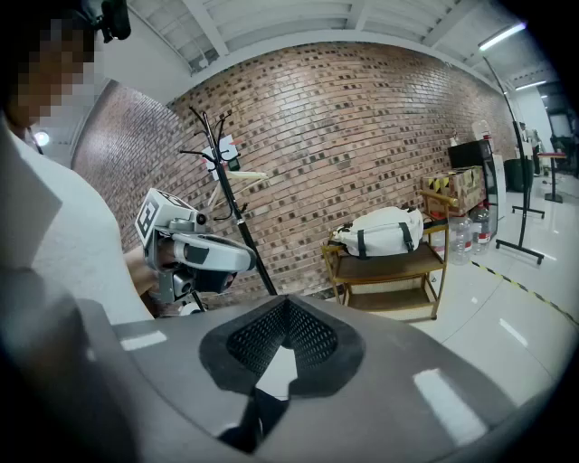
Relative to the camera, the point at x=352, y=254 is deeper than the point at x=174, y=274 by 397 millimeters.
The point at x=301, y=255 has a depth from the camera of 1154 millimeters.
The distance from the camera to the point at x=281, y=178 is 1021 millimeters.
In this image, the depth of the point at x=175, y=184 is roughly 1061 millimeters.
